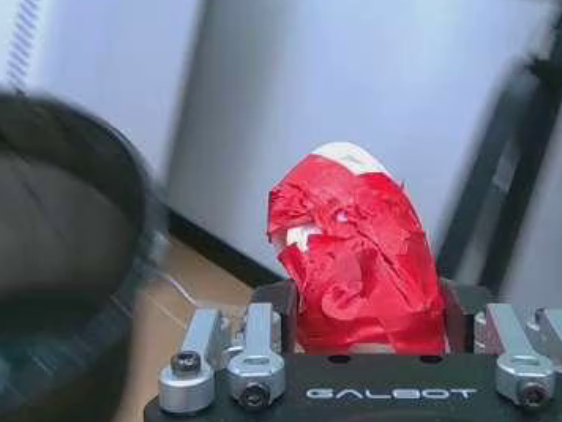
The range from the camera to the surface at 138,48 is 101.6 cm.
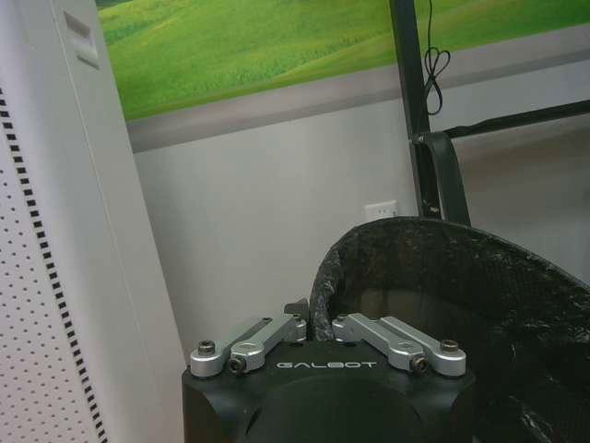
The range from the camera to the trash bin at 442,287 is 29.1 cm.
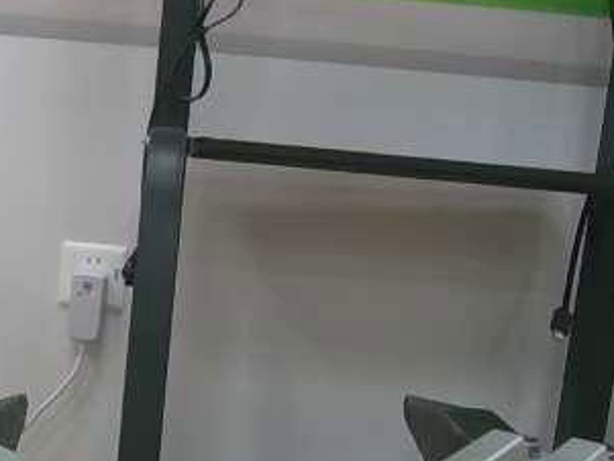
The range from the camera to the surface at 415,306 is 108.1 cm.
